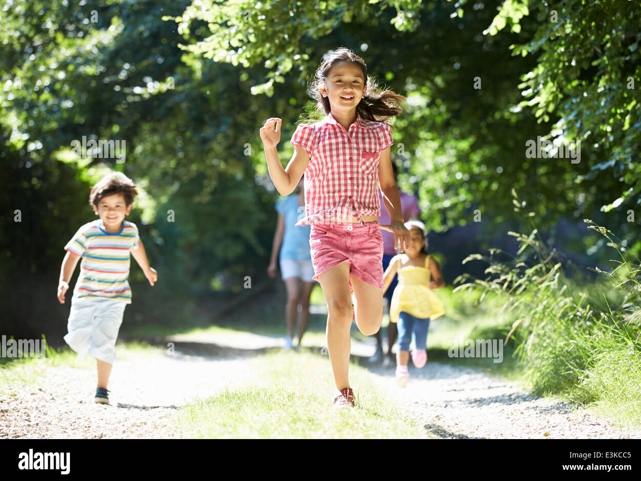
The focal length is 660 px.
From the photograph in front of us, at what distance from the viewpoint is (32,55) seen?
10.6 metres

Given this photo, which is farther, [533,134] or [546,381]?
[533,134]

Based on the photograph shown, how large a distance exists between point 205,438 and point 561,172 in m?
9.67

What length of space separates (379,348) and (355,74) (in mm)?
4748

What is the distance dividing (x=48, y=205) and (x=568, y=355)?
23.8 ft

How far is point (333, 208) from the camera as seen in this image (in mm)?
3859

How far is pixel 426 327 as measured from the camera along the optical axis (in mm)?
5772

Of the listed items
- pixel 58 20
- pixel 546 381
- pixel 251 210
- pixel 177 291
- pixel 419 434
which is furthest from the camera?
pixel 251 210

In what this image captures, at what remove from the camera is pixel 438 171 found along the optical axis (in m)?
14.5

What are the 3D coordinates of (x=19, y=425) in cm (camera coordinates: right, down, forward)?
(-177, 109, 388)

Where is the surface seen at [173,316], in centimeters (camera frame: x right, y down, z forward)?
(-316, 163, 1414)

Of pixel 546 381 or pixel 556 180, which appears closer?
pixel 546 381

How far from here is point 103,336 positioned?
5004mm

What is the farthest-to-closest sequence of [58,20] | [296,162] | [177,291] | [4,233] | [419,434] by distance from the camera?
[177,291], [58,20], [4,233], [296,162], [419,434]

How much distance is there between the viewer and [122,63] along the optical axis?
9918mm

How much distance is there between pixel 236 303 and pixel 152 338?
945 centimetres

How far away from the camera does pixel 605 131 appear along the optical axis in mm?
5640

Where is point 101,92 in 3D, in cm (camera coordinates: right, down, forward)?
(-340, -230, 1020)

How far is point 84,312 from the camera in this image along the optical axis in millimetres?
5071

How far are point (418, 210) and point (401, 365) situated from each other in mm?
2108

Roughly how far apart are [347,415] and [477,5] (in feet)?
27.8

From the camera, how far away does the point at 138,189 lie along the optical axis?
5.44 m

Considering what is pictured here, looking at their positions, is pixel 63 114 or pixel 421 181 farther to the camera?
pixel 421 181
